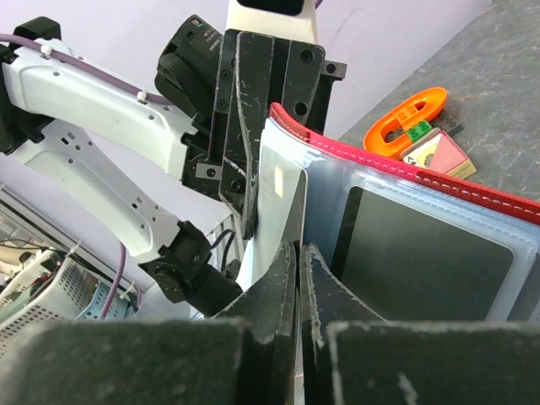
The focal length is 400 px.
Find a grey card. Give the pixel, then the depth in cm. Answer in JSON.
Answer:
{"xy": [422, 258], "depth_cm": 12.2}

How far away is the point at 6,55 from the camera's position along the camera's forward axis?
375 mm

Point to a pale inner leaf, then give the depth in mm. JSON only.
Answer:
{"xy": [279, 207], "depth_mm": 165}

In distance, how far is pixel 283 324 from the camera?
0.074 meters

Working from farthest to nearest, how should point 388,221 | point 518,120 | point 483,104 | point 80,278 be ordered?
1. point 80,278
2. point 483,104
3. point 518,120
4. point 388,221

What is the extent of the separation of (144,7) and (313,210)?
2.328 feet

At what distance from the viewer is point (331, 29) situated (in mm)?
780

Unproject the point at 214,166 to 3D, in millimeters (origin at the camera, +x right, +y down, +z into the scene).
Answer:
(-35, -24, 265)

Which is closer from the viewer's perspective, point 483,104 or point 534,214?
point 534,214

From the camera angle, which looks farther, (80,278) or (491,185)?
(80,278)

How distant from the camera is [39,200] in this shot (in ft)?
2.712

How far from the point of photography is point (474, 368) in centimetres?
3.1

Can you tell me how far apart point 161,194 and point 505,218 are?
804 millimetres

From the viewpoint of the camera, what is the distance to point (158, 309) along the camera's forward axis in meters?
0.802

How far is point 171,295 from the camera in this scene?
1.816ft

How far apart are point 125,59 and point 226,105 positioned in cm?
58.6

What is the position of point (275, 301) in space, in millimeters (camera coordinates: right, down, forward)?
(1, 22, 89)

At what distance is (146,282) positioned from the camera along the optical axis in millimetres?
924

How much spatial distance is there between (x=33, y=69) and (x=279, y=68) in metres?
0.266
